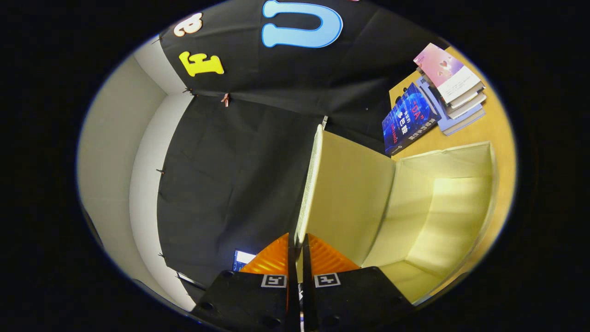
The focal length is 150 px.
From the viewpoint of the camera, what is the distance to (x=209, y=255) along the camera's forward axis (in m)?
0.919

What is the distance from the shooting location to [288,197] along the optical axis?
0.934 m

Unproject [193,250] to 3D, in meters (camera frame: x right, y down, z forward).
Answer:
(-0.920, 0.783, 0.899)

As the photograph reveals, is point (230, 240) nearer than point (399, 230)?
No

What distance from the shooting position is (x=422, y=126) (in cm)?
29.0

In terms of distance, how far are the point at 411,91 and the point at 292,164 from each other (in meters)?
0.788

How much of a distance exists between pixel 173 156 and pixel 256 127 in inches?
33.77

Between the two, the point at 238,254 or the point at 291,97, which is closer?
the point at 238,254

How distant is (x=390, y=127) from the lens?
1.558 feet

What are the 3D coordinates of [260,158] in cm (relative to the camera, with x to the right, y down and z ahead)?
(-25.2, -9.7, 95.9)

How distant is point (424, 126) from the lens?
287mm

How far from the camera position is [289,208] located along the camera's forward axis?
0.929 m

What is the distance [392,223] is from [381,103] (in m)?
0.776

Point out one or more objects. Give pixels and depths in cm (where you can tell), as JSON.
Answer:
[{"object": "blue book", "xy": [408, 117], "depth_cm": 35.2}, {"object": "wooden table", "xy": [500, 133]}, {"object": "storage box", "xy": [492, 184]}, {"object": "pale booth wall", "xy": [115, 152]}]

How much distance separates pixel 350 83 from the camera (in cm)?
61.3

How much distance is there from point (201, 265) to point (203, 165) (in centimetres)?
106.1

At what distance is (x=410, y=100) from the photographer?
0.329 metres

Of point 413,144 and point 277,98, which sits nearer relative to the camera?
point 413,144
